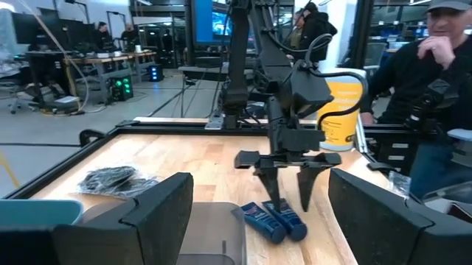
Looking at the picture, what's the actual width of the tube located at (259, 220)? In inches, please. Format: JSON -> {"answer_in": 1.1}
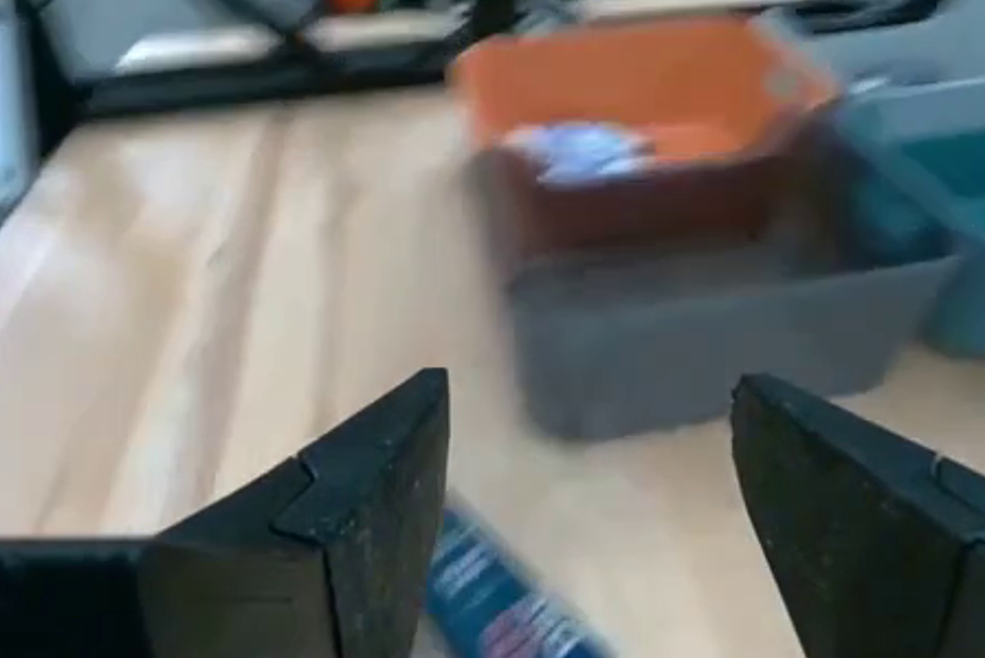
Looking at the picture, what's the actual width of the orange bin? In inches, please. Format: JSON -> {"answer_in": 6.8}
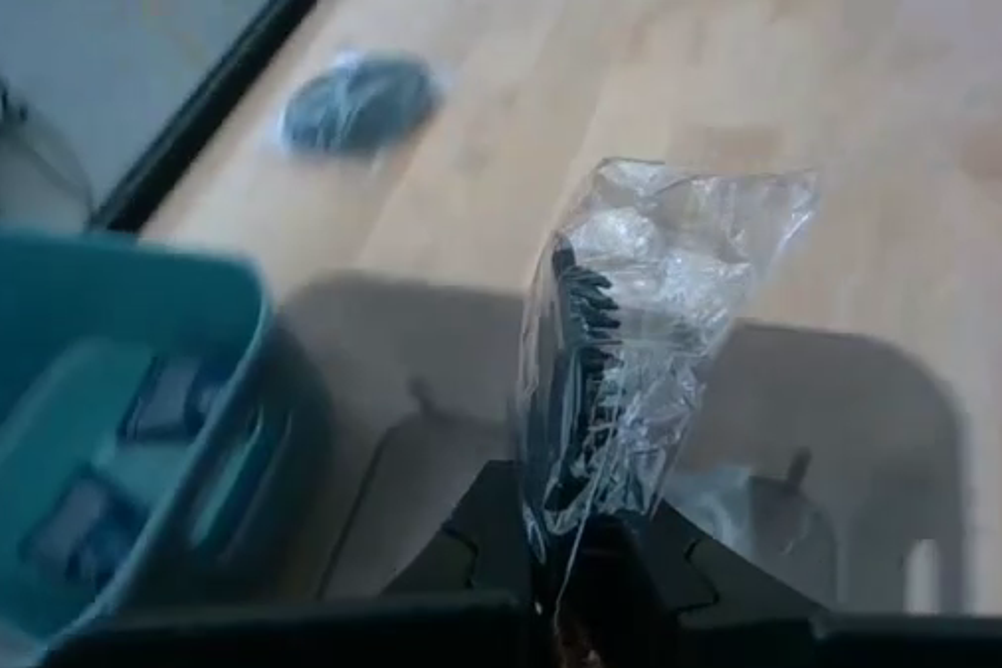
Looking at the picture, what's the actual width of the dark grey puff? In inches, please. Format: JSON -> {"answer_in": 2.0}
